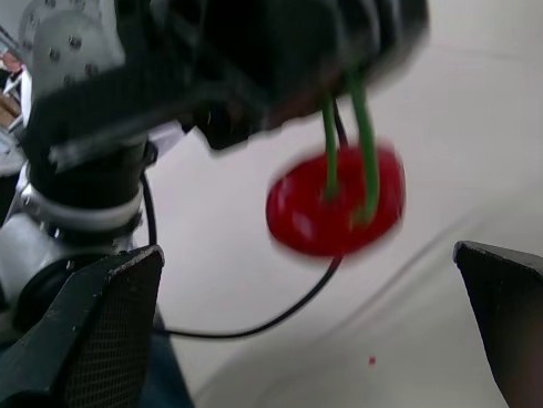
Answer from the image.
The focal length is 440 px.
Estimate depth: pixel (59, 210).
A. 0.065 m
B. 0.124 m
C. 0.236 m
C.
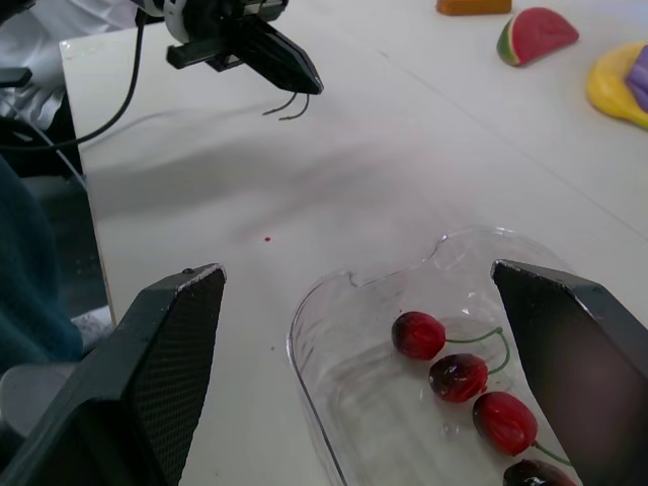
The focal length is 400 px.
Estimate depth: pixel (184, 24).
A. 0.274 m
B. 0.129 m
A.
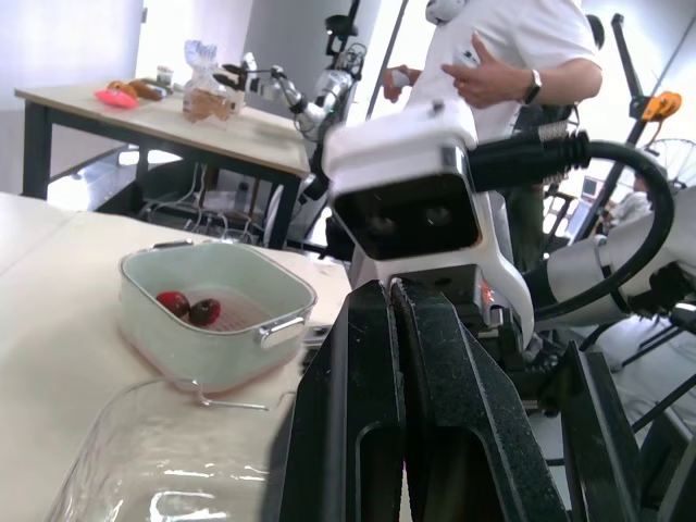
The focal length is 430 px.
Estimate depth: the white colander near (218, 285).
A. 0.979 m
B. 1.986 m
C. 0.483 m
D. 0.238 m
C.
